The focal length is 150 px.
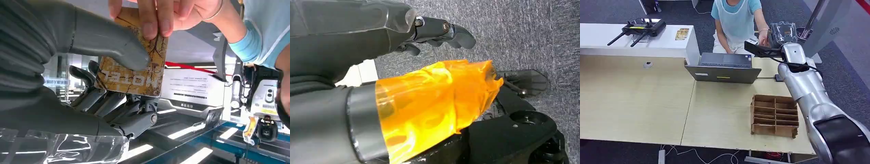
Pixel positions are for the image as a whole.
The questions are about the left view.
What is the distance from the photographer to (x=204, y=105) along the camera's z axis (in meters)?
7.273

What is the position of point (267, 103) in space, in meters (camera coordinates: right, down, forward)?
(1.168, 0.197, 1.401)

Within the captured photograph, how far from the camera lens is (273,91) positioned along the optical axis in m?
1.369

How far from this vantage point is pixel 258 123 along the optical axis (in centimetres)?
155.1

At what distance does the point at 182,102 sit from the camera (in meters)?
7.948

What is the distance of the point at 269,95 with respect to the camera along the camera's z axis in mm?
1391

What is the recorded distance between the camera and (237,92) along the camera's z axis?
5.346 ft

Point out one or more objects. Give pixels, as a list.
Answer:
- card [131, 73]

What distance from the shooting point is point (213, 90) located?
7.031 metres

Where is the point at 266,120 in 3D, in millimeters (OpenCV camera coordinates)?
(1223, 383, 1471)

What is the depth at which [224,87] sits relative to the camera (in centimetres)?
677.2
